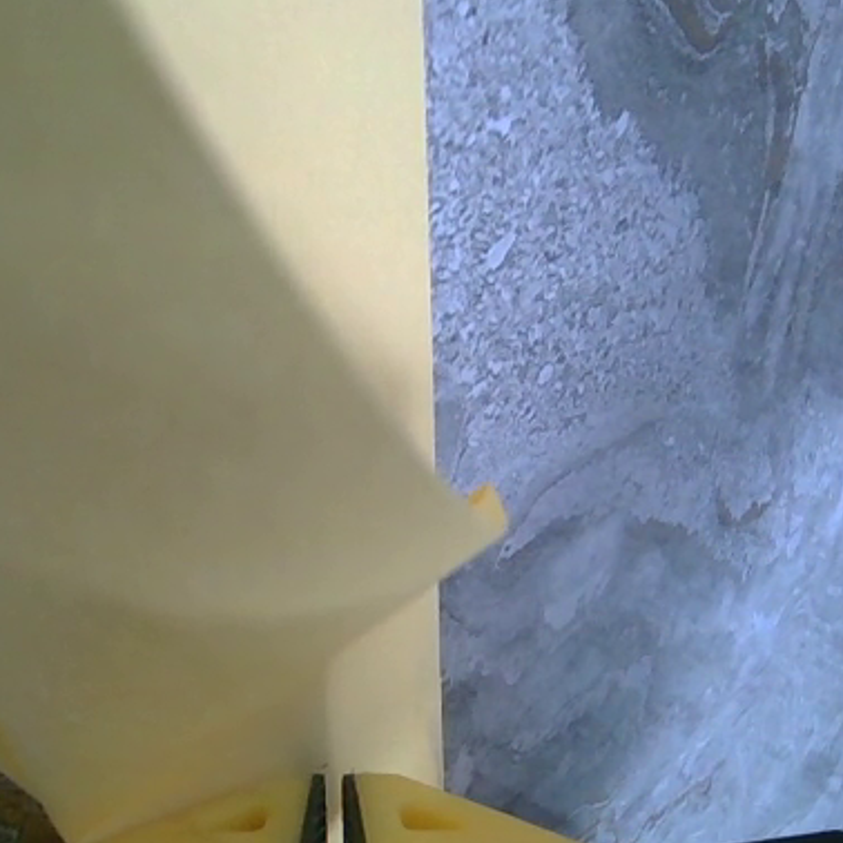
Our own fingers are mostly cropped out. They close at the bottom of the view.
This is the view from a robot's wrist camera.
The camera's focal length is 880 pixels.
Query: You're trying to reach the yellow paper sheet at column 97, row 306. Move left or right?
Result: left
